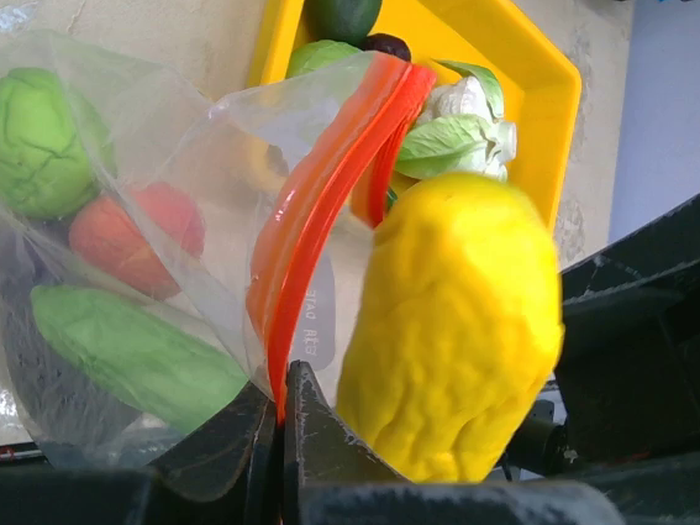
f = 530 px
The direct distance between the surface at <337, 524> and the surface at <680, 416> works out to 18.0 centimetres.
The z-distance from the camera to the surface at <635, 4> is 83.2 centimetres.
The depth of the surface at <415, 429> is 13.2 centimetres.
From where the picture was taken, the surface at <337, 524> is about 3.0 centimetres away.
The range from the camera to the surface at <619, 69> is 79.5 centimetres.
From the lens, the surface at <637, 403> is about 18.5 centimetres away.
